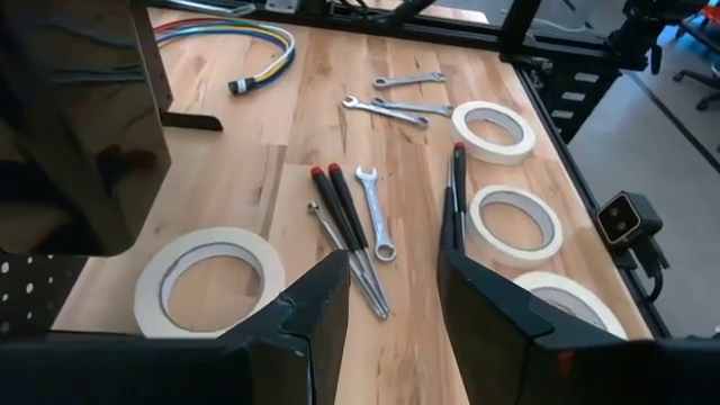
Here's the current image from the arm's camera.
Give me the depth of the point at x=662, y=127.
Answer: 2163mm
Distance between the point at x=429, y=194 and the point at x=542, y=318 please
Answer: 356mm
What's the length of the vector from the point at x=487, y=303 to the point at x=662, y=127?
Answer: 2782mm
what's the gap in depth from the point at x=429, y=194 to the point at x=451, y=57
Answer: 223mm
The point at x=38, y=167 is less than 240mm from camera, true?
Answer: Yep
